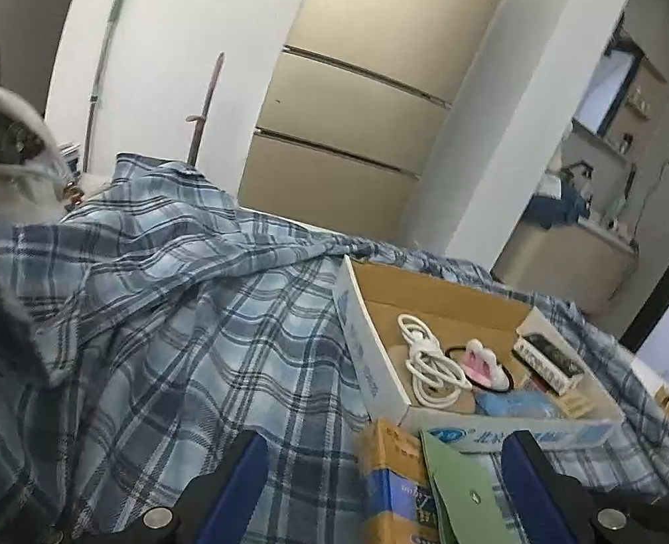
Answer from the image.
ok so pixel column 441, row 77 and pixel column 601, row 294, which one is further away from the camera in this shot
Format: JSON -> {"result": "pixel column 601, row 294"}
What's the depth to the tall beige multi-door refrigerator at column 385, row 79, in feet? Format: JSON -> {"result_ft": 3.5}
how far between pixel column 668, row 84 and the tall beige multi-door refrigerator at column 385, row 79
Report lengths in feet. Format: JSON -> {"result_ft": 6.3}
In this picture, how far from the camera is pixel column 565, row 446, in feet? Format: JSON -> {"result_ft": 0.9}
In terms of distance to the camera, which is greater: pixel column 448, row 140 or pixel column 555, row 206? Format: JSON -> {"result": "pixel column 448, row 140"}
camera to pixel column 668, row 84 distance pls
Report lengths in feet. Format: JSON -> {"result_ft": 5.2}
